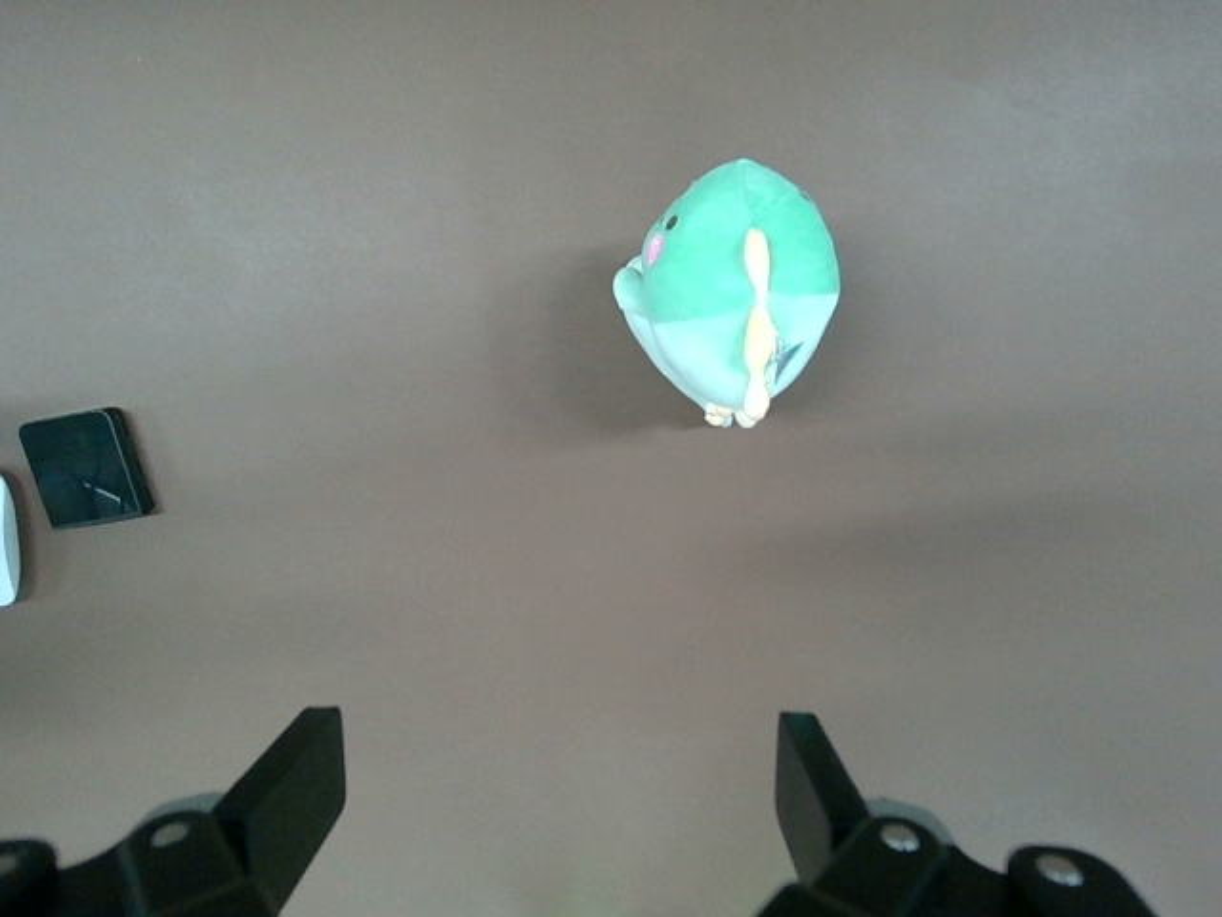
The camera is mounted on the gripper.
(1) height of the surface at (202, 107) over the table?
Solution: 0.0 centimeters.
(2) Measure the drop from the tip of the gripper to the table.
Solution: 40.2 centimeters.
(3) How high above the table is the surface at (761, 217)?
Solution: 17.4 centimeters.
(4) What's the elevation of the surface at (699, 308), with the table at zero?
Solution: 17.1 centimeters.
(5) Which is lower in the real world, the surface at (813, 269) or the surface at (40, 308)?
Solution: The surface at (40, 308).
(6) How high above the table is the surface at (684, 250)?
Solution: 16.3 centimeters.
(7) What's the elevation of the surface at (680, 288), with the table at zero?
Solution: 16.3 centimeters.
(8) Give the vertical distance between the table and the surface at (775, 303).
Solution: 18.0 centimeters.
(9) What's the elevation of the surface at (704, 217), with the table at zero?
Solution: 16.3 centimeters.
